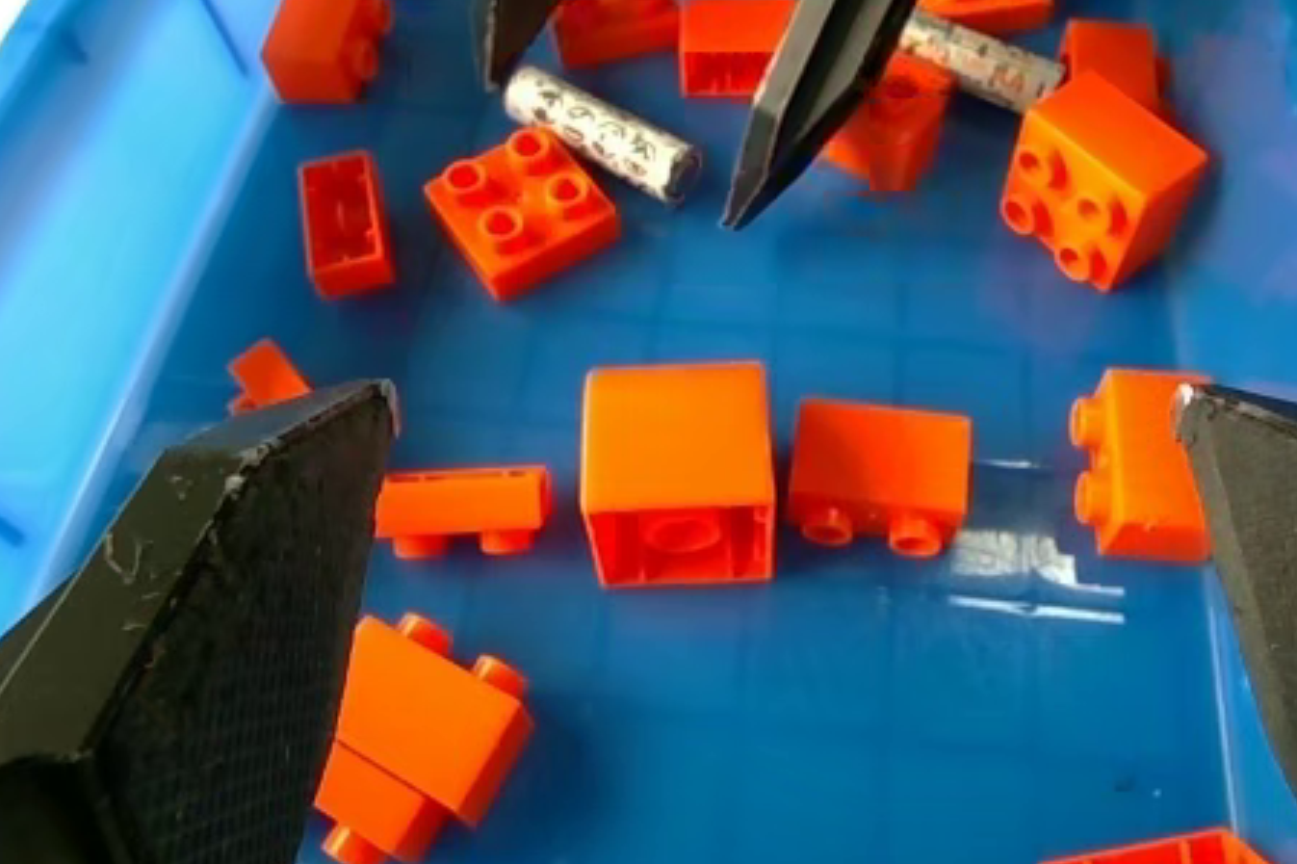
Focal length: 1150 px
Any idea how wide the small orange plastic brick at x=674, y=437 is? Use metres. 0.029
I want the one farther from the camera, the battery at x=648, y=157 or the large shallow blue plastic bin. battery
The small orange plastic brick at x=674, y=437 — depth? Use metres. 0.179
